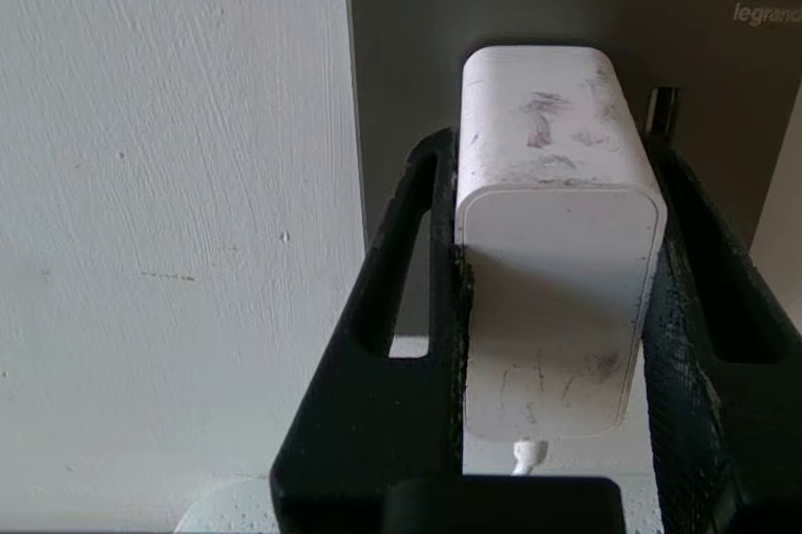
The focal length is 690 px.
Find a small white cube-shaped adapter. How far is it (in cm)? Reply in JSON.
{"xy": [561, 207], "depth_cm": 9.5}
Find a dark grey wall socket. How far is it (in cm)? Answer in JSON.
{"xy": [705, 34], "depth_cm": 12.8}
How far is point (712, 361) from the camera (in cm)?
7.8
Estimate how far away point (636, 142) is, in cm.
10.6
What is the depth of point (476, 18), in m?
0.126
